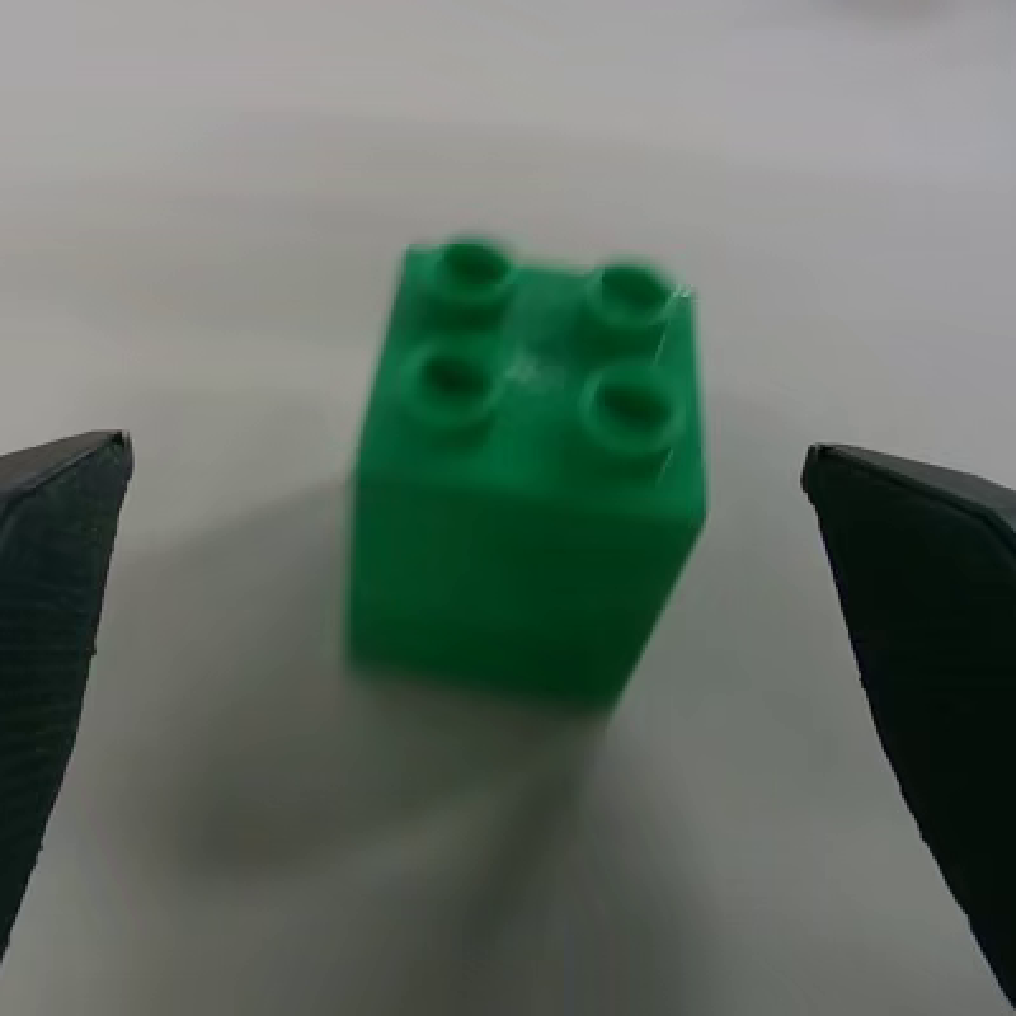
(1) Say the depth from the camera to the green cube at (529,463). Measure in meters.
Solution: ~0.088m
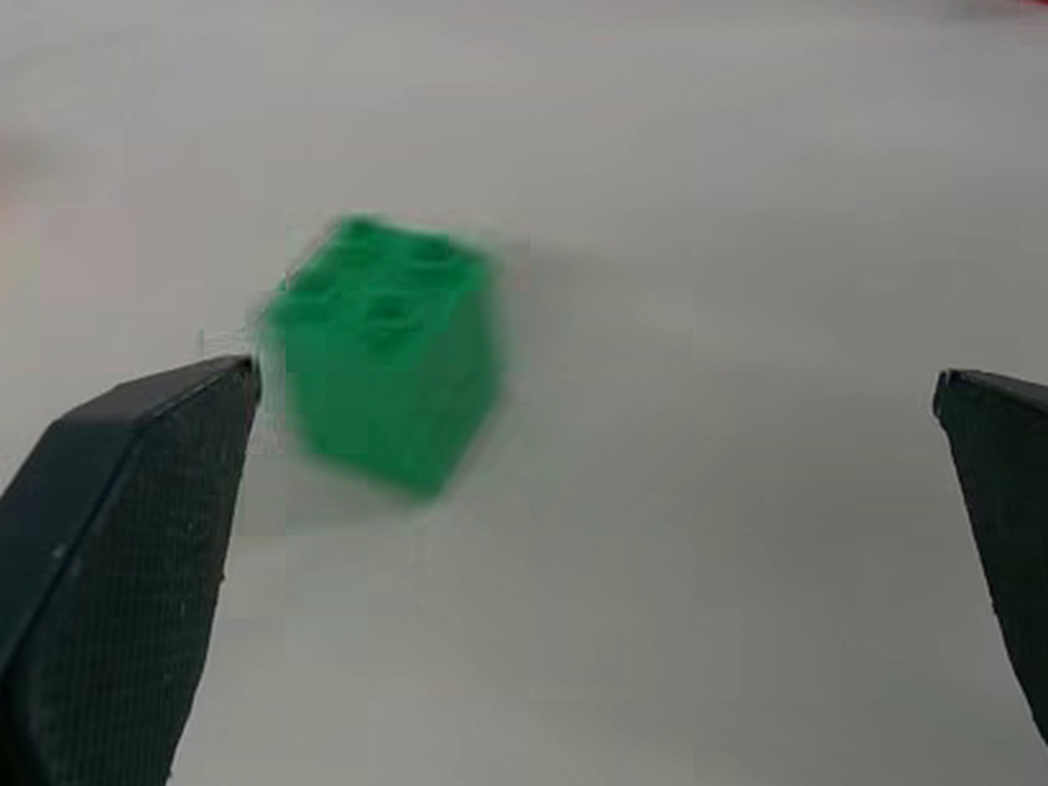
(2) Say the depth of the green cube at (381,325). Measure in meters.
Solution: ~0.173m
